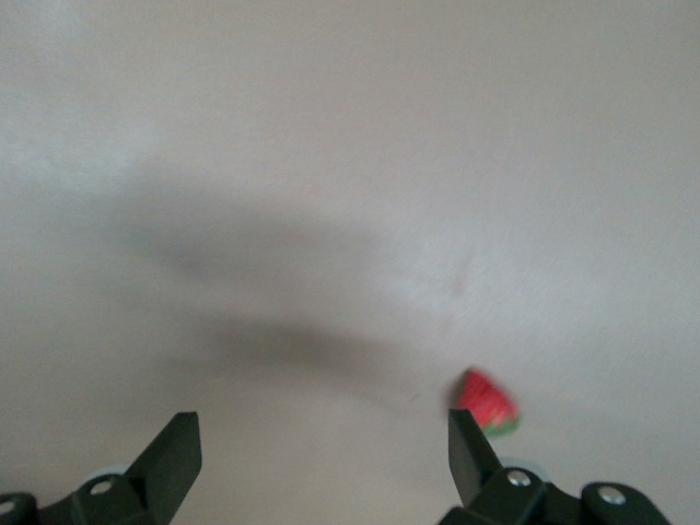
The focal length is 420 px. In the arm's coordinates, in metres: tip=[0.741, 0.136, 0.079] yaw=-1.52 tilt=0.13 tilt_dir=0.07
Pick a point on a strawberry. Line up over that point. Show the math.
Strawberry: at (489, 404)
Going straight down, the gripper lands at: (333, 368)
Offset right in the image ≈ 0.084 m
Offset up in the image ≈ -0.016 m
Image right, in the arm's axes = (cos(yaw), sin(yaw)) = (cos(-1.52), sin(-1.52)) = (0.051, -0.999)
Image up, in the arm's axes = (-sin(yaw), cos(yaw)) = (0.999, 0.051)
Move = offset right × image right + offset up × image up = 0.084 × (0.051, -0.999) + (-0.016) × (0.999, 0.051) = (-0.012, -0.085) m
Goal = tip + move = (0.741, 0.136) + (-0.012, -0.085) = (0.729, 0.051) m
Length of the move = √((-0.012)² + (-0.085)²) = 0.086 m
Lined up before moving (within 0.02 m)? 0.086 ≥ 0.02, so no
